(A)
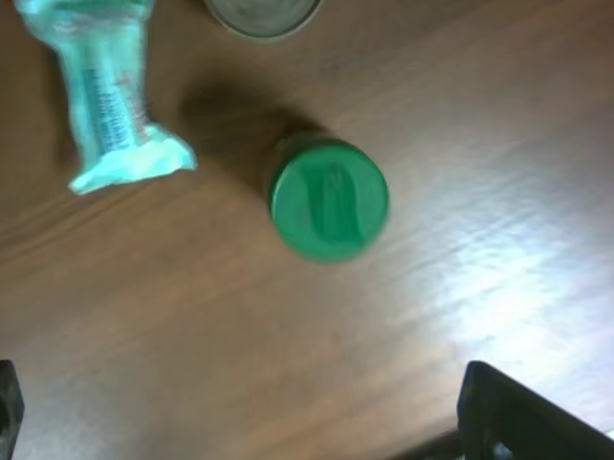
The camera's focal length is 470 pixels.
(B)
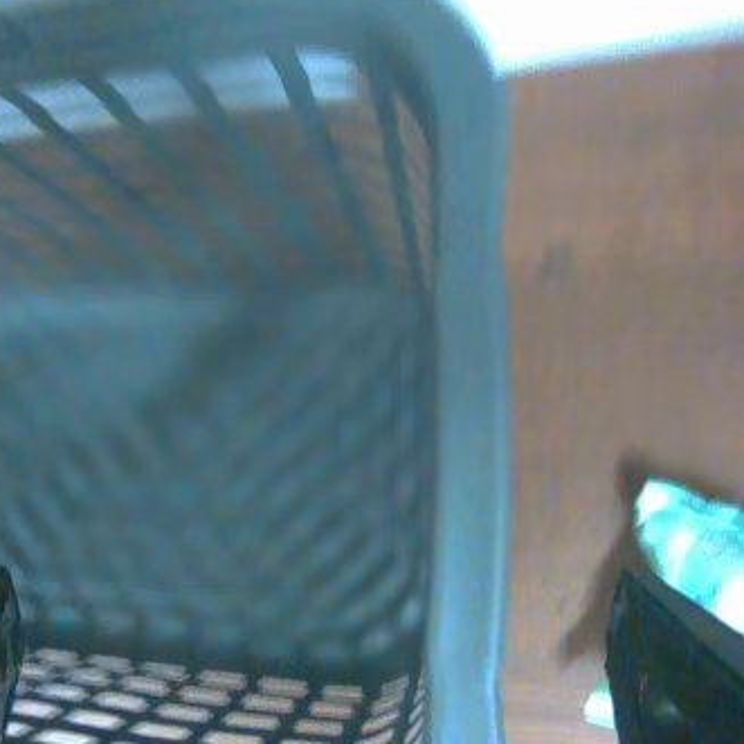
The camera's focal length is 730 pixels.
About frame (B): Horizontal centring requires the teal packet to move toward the left.
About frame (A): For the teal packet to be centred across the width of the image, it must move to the right.
